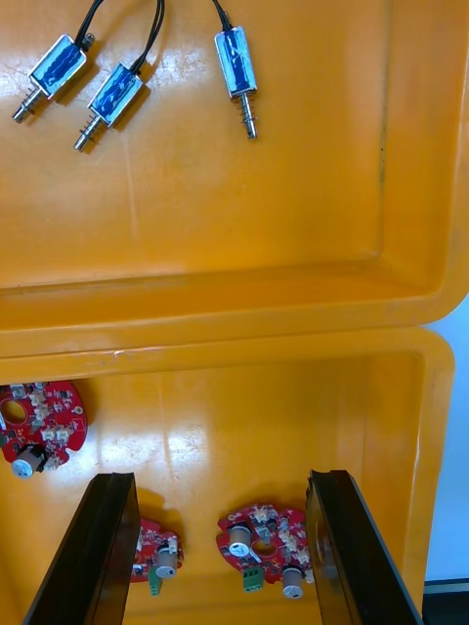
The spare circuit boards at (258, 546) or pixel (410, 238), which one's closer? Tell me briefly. Pixel (410, 238), I think.
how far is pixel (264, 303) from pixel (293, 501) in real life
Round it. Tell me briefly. 19 cm or so.
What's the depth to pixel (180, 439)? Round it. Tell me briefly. Around 28 cm.
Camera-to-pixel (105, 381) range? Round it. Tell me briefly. It's 26 cm away.
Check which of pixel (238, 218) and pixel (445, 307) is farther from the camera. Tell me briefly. pixel (238, 218)
